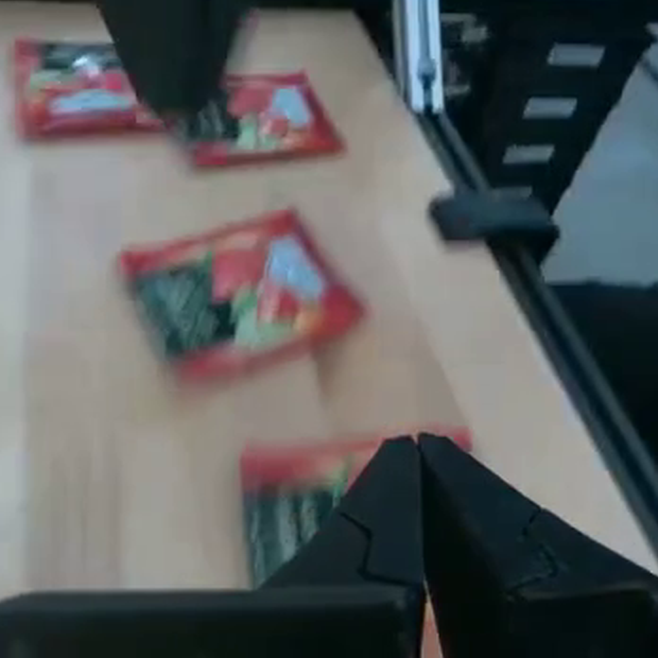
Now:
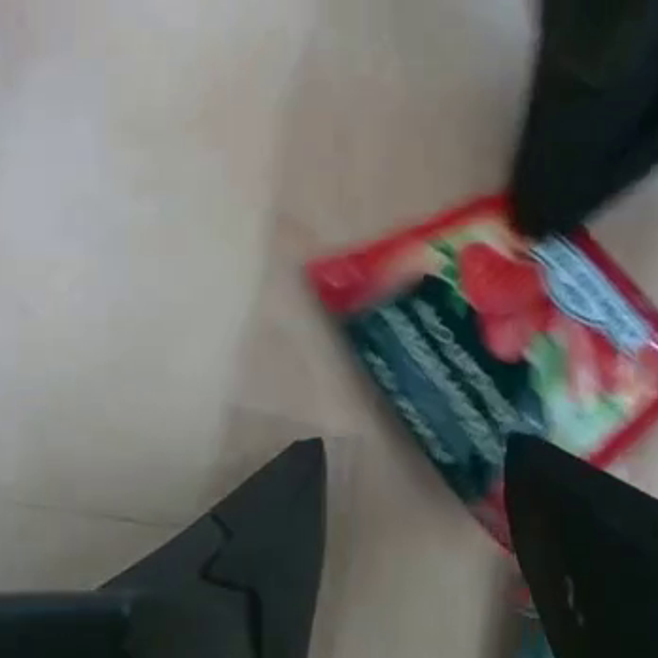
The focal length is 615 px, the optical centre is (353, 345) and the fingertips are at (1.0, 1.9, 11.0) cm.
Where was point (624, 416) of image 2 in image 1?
[299, 333]
